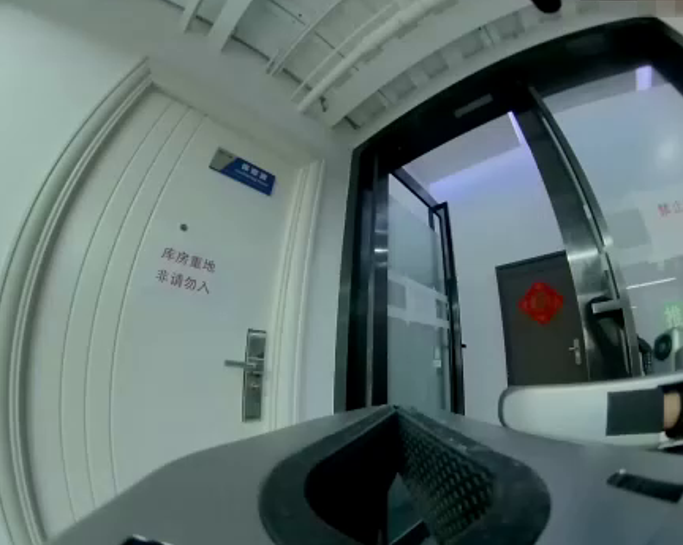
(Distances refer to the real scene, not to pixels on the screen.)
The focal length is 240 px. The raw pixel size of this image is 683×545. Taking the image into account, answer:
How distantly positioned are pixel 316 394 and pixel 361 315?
401 mm

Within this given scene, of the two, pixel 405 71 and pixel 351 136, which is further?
pixel 351 136

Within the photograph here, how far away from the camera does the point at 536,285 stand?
2.987m

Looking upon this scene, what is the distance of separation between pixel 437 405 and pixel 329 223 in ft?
4.094

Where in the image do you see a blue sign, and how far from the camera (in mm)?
[245,176], 1024 mm

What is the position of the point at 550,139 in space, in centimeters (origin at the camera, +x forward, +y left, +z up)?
(70.1, -83.8, 59.1)

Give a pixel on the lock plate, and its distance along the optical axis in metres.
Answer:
(252, 375), 0.830 metres

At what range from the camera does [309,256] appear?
1.093 meters

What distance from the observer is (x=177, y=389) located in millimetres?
658

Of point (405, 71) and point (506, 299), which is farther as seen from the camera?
point (506, 299)

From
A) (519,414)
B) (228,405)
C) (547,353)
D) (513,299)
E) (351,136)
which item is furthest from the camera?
(513,299)

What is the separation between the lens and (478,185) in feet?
13.530

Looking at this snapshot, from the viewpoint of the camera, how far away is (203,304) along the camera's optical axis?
79.3 centimetres

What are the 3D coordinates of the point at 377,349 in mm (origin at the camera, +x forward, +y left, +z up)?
(986, -148, -335)

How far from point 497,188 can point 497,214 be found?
0.565 m

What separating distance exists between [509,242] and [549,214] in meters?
0.876

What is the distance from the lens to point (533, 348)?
276.1 cm

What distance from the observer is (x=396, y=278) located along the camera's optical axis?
1.245 m

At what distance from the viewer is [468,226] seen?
13.281ft
